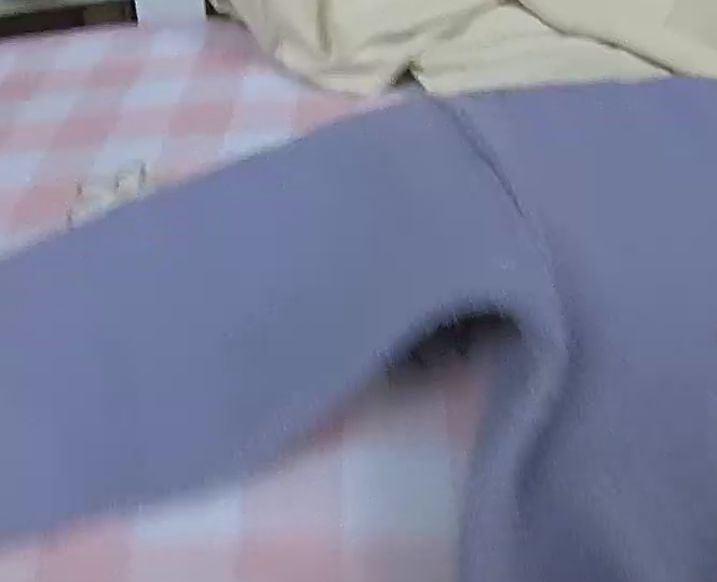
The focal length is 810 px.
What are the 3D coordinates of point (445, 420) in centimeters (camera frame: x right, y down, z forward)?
(2.3, 3.4, 20.8)

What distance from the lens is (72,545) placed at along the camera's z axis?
0.183m

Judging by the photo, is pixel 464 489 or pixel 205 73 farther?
pixel 205 73

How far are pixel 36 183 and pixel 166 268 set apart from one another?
0.331ft

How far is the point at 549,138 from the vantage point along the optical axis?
0.885 feet

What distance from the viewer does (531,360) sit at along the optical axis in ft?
0.642

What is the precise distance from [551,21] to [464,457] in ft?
0.737

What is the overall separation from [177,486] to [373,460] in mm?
50

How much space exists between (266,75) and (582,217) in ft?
0.569

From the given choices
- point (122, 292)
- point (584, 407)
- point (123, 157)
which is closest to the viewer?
point (584, 407)

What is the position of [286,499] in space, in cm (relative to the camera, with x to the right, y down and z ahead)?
(-1.8, 5.0, 19.2)

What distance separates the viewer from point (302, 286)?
0.738 ft

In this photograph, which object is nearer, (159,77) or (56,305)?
(56,305)

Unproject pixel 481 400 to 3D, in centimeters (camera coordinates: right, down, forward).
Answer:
(3.2, 2.8, 20.7)

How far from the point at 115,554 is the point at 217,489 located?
30 mm

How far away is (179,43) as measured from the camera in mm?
384

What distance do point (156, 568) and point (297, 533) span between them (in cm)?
3.5

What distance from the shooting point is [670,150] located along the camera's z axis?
281mm

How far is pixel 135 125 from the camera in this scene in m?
0.327

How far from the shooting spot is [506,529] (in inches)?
6.60

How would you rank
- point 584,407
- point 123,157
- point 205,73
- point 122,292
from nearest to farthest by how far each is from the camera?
1. point 584,407
2. point 122,292
3. point 123,157
4. point 205,73

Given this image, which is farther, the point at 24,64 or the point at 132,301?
the point at 24,64

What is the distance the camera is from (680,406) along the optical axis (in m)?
0.192
